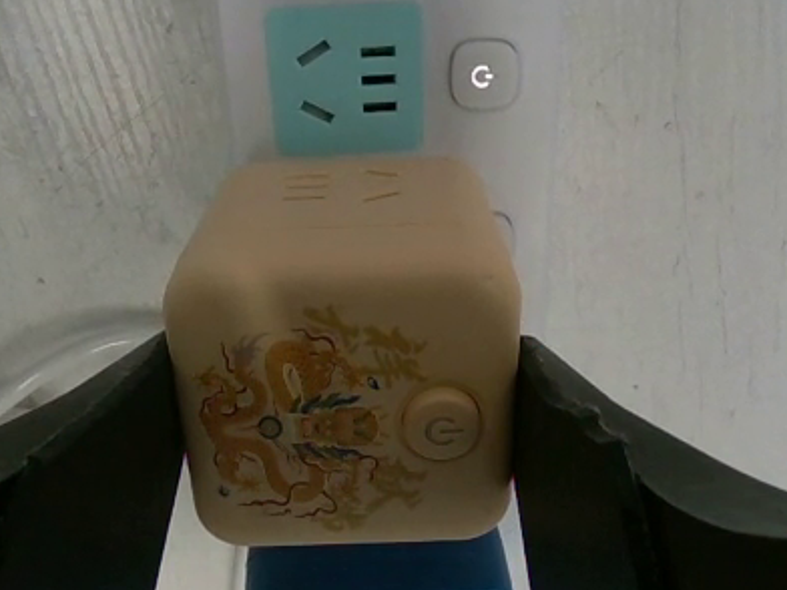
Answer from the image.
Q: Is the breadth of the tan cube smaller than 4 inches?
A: Yes
